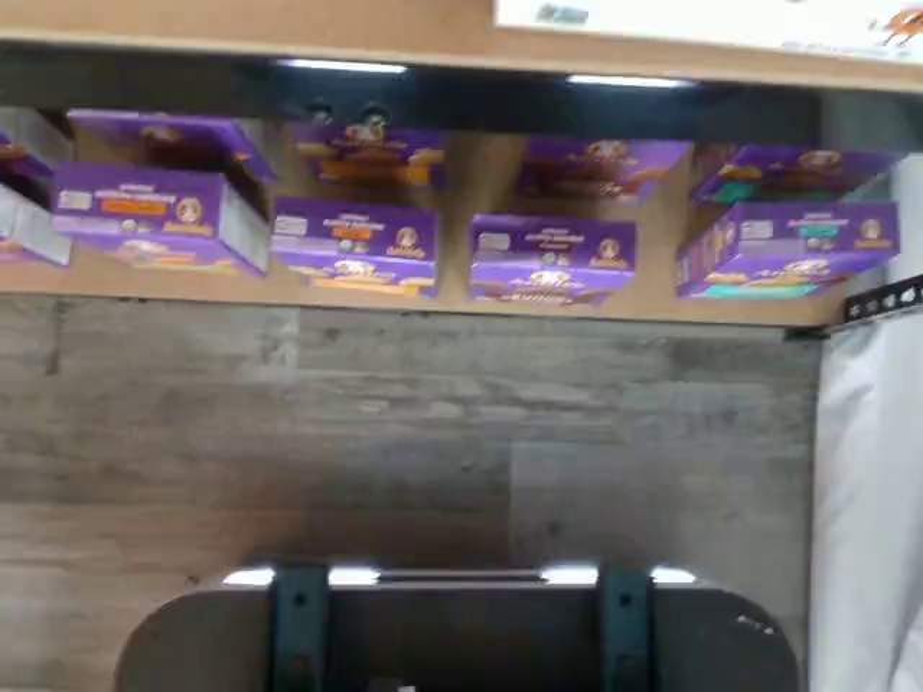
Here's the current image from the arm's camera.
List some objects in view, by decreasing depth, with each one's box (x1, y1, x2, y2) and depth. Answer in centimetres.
- white curtain: [809, 156, 923, 692]; 95.4 cm
- purple snack box: [692, 144, 906, 203]; 85.0 cm
- purple snack box: [290, 123, 446, 189]; 83.5 cm
- purple snack box: [516, 137, 691, 202]; 83.2 cm
- purple snack box: [0, 107, 72, 182]; 82.6 cm
- purple snack box: [0, 186, 72, 265]; 81.9 cm
- purple snack box: [68, 110, 280, 182]; 80.2 cm
- purple snack box: [676, 202, 900, 298]; 74.2 cm
- purple snack box: [470, 215, 636, 306]; 73.5 cm
- purple snack box: [271, 198, 437, 297]; 73.1 cm
- purple snack box: [52, 163, 270, 275]; 72.4 cm

